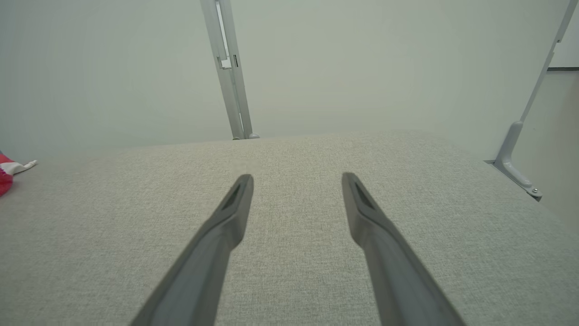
The surface at [384, 192] has a depth from the camera of 289 millimeters.
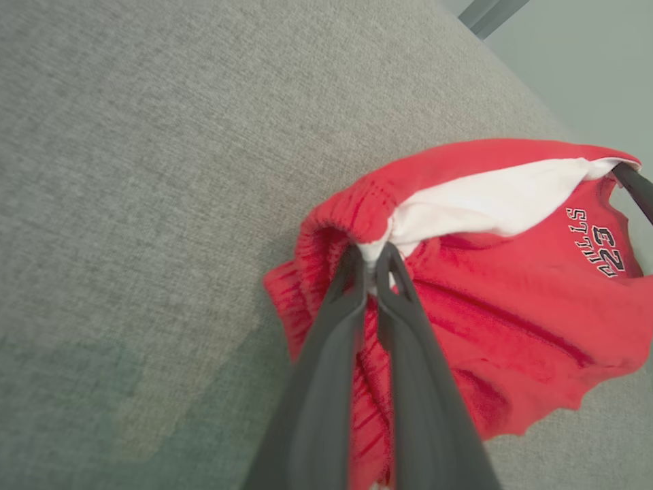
The surface at [413, 367] has a depth from the camera of 65 millimeters.
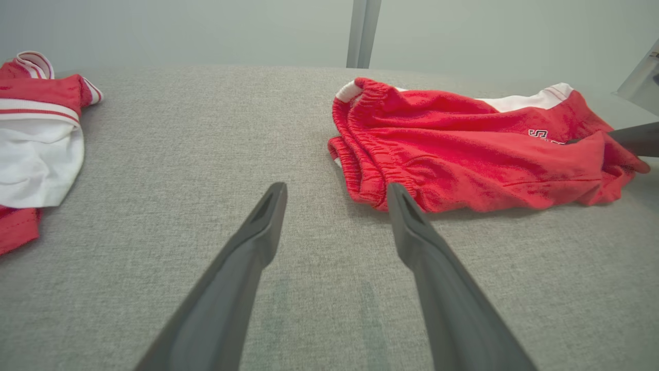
The garment located at [463, 148] has a depth from the camera of 189 millimeters.
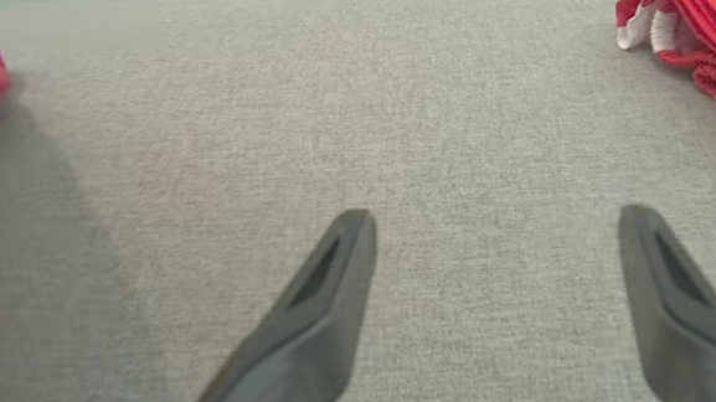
The surface at [570, 227] has a depth from the camera of 206 millimeters.
